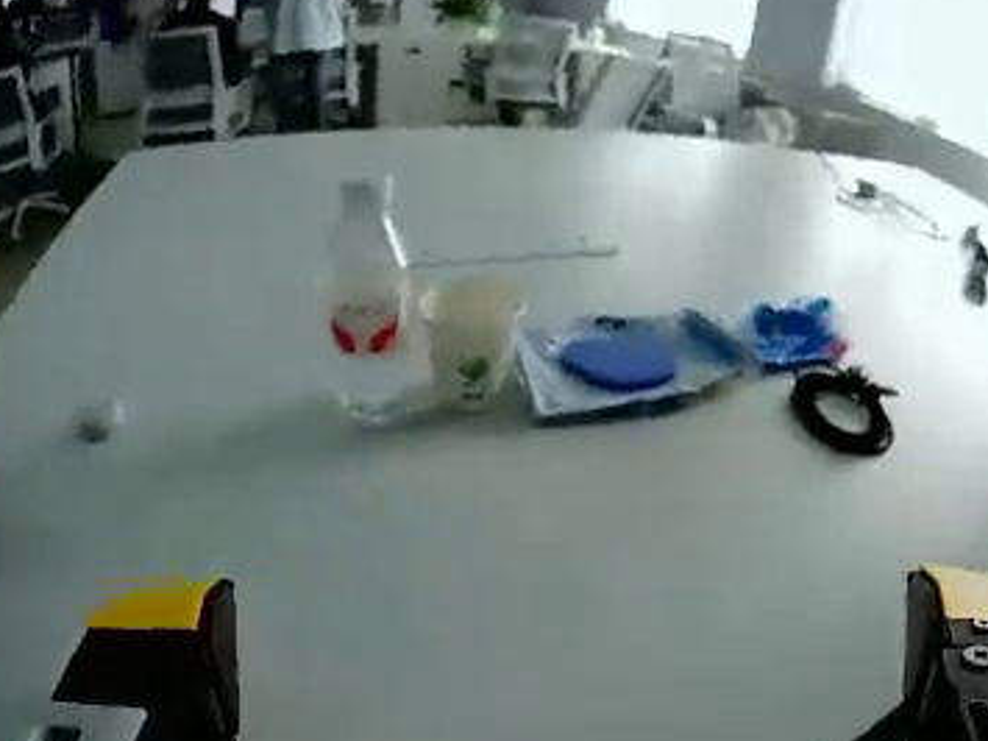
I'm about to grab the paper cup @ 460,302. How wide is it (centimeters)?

That'd be about 5.8 cm.

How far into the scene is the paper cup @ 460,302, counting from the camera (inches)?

I'd estimate 17.1 in.

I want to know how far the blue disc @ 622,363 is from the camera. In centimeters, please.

Depth: 49.9 cm.

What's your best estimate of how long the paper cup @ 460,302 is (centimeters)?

Roughly 9.5 cm.

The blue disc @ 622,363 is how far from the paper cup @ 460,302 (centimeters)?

Close to 15.0 cm.

